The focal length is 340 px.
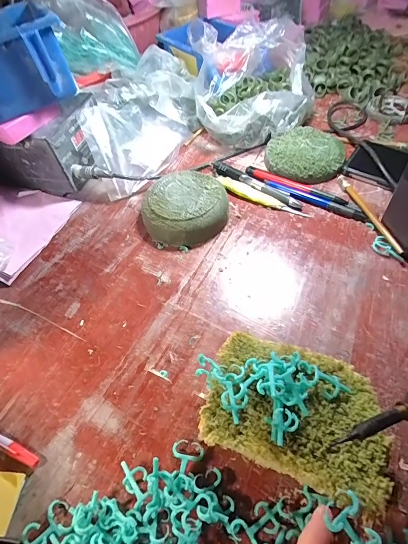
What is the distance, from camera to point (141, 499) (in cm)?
24.7

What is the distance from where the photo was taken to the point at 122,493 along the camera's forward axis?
0.852 feet

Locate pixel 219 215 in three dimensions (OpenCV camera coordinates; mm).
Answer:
(19, -66, 402)

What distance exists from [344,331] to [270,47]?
504 mm

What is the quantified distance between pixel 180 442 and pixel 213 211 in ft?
0.802

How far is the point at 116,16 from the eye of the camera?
57.0 cm

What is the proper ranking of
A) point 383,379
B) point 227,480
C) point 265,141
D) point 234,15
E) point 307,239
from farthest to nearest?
1. point 234,15
2. point 265,141
3. point 307,239
4. point 383,379
5. point 227,480

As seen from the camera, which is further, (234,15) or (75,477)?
(234,15)

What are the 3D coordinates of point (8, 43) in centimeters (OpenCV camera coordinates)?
(-20.1, -23.5, 34.9)

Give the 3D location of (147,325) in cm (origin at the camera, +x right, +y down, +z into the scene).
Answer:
(-5.8, 5.5, 34.6)

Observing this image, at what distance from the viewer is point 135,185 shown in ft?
1.549

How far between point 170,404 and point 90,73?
51.9 cm

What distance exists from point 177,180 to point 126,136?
0.160 meters

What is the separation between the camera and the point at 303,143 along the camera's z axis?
0.471m

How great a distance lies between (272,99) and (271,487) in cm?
44.8

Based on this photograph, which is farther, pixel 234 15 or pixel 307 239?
pixel 234 15

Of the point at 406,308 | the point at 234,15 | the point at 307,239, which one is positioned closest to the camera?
the point at 406,308

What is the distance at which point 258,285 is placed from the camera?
365 millimetres

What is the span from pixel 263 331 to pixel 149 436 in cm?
14.0

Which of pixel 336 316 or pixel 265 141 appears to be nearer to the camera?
pixel 336 316

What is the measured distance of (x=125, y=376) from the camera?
1.037ft

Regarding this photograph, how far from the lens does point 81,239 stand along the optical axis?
428 millimetres

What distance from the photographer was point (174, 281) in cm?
37.7
